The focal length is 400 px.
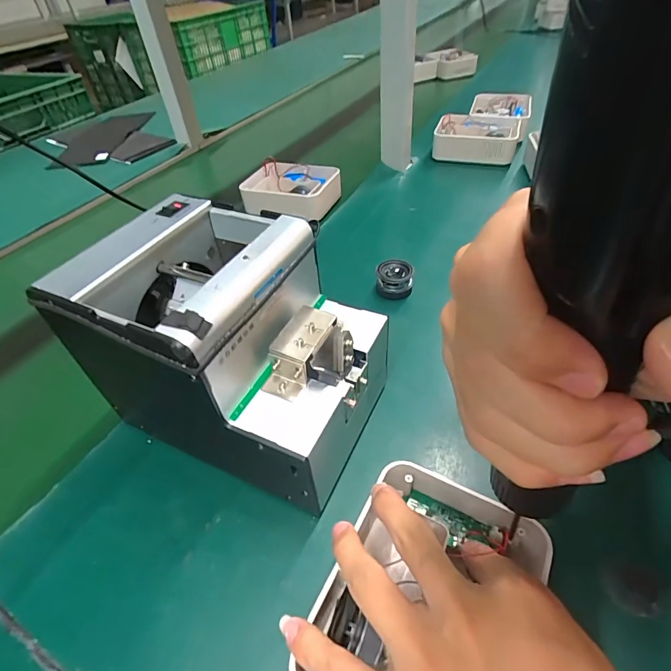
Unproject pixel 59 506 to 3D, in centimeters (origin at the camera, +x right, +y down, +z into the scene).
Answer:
(-19.9, 12.3, 29.1)

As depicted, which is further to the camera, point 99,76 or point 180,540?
point 99,76

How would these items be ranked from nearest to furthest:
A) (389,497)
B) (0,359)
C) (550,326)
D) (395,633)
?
1. (550,326)
2. (395,633)
3. (389,497)
4. (0,359)

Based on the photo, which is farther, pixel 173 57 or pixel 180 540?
pixel 173 57

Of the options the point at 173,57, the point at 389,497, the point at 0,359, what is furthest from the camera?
the point at 173,57

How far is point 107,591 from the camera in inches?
9.95

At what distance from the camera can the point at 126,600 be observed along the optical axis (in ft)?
0.816

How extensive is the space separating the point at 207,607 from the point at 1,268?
639mm

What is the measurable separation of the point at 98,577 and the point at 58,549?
37mm

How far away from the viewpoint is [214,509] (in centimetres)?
28.3

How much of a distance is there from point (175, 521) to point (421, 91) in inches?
44.12

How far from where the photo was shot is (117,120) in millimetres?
1007

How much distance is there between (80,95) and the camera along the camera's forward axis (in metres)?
1.085

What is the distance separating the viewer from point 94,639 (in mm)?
235

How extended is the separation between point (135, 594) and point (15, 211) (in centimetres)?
71.4

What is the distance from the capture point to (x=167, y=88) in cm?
72.9

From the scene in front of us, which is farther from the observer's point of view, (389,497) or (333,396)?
(333,396)

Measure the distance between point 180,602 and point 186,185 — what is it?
2.407 ft

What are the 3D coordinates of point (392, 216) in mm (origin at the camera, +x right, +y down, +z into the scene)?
(77, -159, 542)

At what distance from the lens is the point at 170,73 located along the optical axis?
712 millimetres

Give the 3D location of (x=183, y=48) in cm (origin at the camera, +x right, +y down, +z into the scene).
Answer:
(-64.1, -121.0, 170.0)

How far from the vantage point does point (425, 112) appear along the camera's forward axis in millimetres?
1111

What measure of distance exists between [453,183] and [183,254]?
0.466 metres
